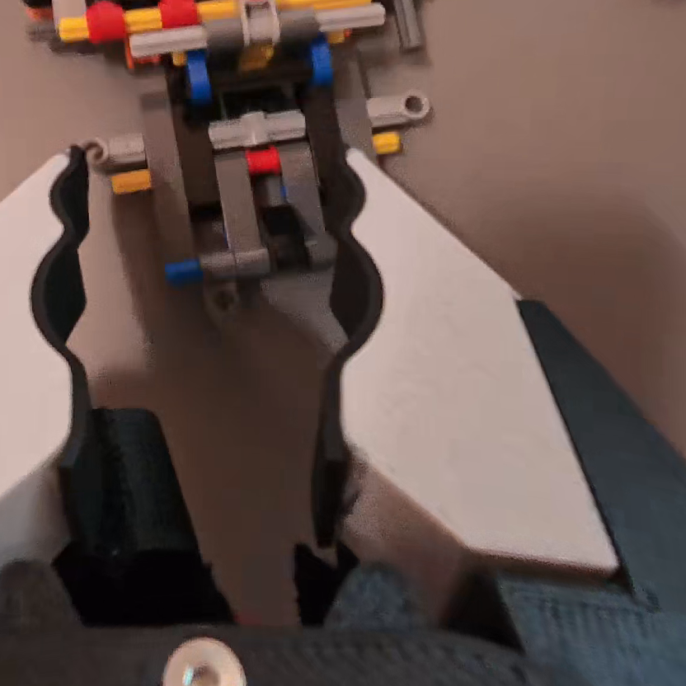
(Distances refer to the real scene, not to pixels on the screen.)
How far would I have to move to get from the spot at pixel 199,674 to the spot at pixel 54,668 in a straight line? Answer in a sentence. The distance of the spot at pixel 199,674 from the spot at pixel 54,668 is about 11 millimetres.
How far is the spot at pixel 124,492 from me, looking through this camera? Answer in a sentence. The spot at pixel 124,492 has a depth from the camera of 155 millimetres.
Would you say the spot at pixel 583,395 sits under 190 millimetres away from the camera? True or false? true
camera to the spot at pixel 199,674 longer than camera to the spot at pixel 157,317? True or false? false
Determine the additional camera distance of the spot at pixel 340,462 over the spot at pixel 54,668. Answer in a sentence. The spot at pixel 340,462 sits deeper in the scene than the spot at pixel 54,668, by 24 millimetres.
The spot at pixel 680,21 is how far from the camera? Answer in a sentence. The spot at pixel 680,21 sits 189 millimetres from the camera.
